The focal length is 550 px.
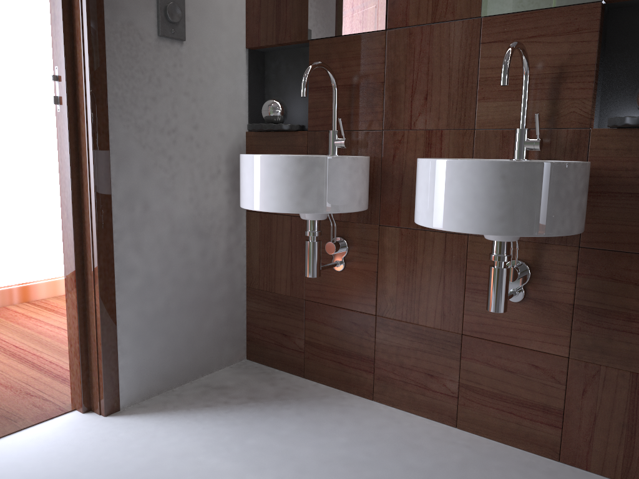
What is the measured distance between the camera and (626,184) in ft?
4.67

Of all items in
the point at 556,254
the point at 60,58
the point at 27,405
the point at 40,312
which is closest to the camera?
the point at 556,254

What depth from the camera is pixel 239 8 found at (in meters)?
2.11

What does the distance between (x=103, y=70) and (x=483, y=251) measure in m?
1.28

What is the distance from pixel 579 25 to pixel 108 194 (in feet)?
4.73

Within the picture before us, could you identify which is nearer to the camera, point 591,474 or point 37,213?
point 591,474

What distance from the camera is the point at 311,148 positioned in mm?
2019

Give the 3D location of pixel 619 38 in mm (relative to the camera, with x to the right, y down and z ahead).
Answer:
(810, -544, 1496)

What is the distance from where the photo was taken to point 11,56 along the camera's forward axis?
9.70 ft

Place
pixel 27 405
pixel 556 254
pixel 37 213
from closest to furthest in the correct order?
1. pixel 556 254
2. pixel 27 405
3. pixel 37 213

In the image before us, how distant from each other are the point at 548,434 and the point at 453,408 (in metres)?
0.30

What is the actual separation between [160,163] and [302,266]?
2.09ft

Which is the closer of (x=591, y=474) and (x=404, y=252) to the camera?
(x=591, y=474)

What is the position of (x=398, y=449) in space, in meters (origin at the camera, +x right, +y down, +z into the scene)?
(0.24, 0.63, 1.66)

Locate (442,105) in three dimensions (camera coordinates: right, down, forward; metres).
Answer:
(0.38, -0.41, 1.70)

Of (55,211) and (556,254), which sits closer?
(556,254)

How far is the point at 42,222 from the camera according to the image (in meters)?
3.19

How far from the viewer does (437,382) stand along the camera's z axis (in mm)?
1816

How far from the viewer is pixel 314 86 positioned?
1978 mm

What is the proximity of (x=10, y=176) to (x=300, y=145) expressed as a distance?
189 centimetres

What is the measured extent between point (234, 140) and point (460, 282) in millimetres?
1029

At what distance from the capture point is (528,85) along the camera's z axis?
4.89ft

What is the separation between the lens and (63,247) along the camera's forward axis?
1819 millimetres
